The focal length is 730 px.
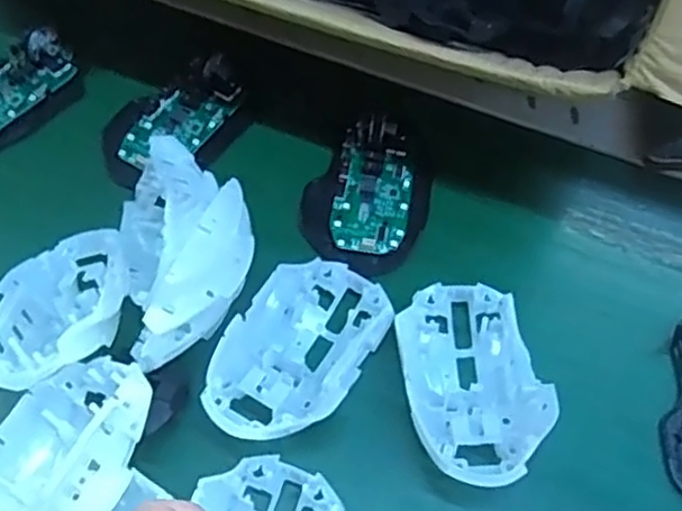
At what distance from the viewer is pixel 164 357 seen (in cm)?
35.2

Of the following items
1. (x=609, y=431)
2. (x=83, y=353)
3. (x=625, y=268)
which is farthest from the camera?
(x=625, y=268)

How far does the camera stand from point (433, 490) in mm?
365

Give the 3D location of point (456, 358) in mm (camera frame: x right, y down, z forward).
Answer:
(63, 56, 394)

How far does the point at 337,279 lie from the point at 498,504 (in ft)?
0.474

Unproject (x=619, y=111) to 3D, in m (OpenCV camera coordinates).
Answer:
(0.184, -0.095, 0.478)

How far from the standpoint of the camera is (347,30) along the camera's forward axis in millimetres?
357

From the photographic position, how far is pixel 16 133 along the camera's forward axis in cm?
47.5

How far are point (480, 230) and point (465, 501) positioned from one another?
0.161m

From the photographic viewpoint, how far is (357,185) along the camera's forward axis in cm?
44.5

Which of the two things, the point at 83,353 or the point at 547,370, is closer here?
the point at 83,353

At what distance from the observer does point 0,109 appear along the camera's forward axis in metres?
0.476

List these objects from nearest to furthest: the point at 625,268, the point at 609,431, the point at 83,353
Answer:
the point at 83,353
the point at 609,431
the point at 625,268

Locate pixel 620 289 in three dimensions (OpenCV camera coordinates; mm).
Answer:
(164, 20, 424)

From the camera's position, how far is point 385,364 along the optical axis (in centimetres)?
38.6

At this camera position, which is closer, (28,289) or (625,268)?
(28,289)

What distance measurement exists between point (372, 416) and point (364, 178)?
0.149 meters

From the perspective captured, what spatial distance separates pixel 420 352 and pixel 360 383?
3.7 centimetres

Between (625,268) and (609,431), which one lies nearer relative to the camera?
(609,431)

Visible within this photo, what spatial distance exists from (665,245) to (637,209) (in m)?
0.031

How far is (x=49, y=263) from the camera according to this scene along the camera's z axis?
404 mm

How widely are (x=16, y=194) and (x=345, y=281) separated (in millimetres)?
219

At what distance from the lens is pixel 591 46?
346mm
